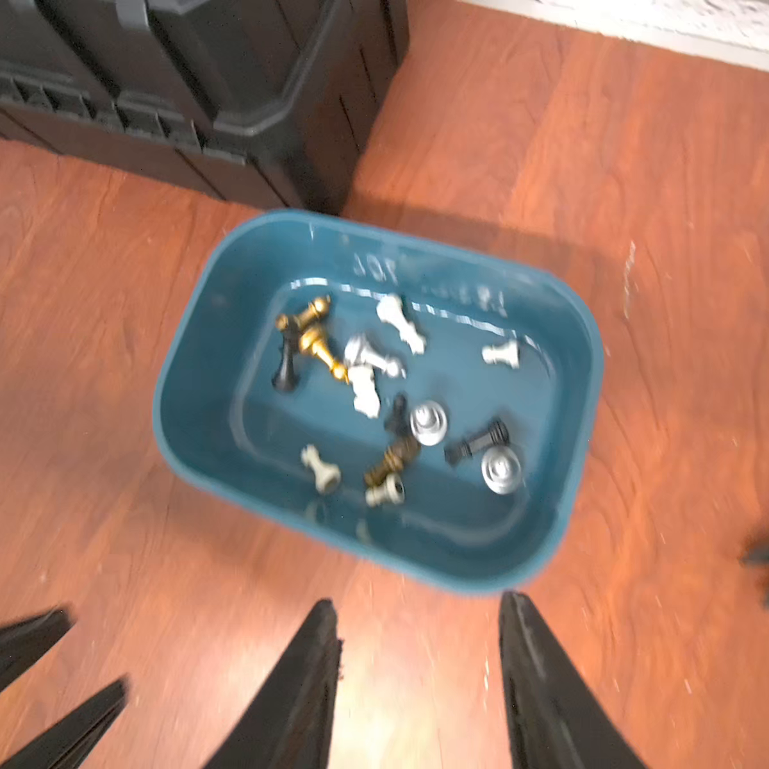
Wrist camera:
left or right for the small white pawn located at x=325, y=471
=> Left.
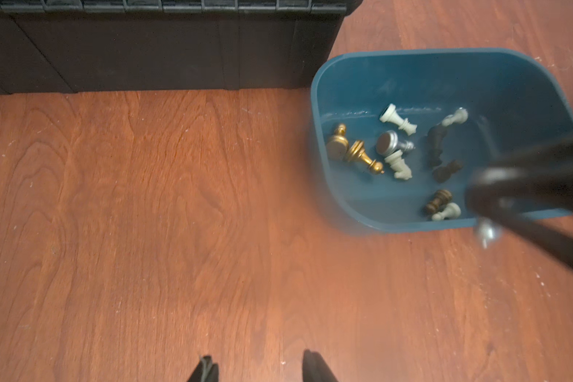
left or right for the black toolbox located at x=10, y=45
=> Left.
